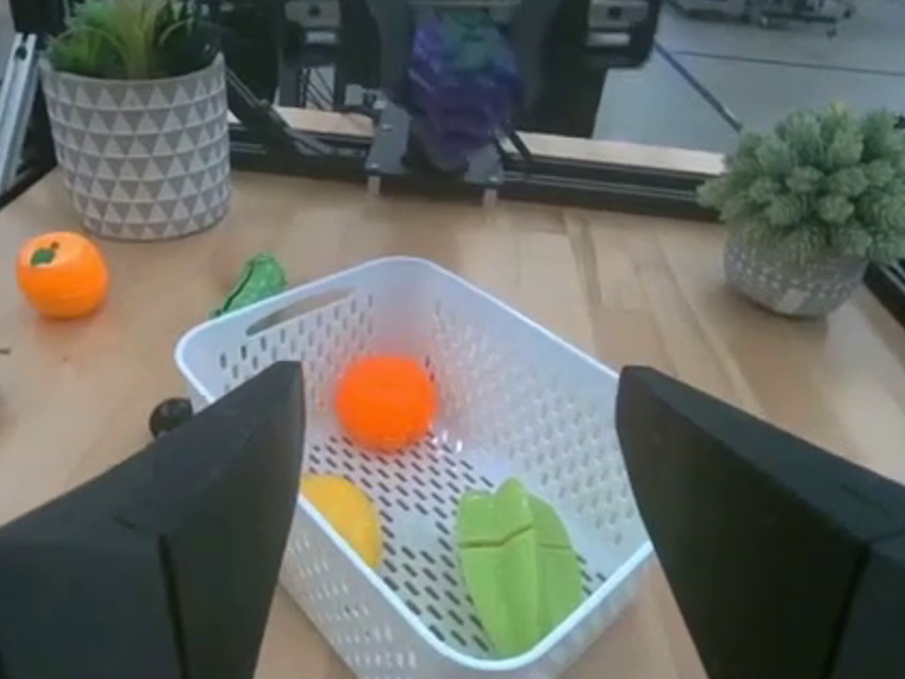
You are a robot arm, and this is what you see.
Query: Which side of the frame must the green leafy vegetable be shifted toward so it is in line with the gripper?
Result: Left.
Query: For lining up with the orange fruit @ column 390, row 402, which lateral direction is correct for the gripper?
Result: Left.
Query: The green leafy vegetable won't move. To reach it, does the orange fruit @ column 390, row 402 go up or down in the image?
Result: Down.
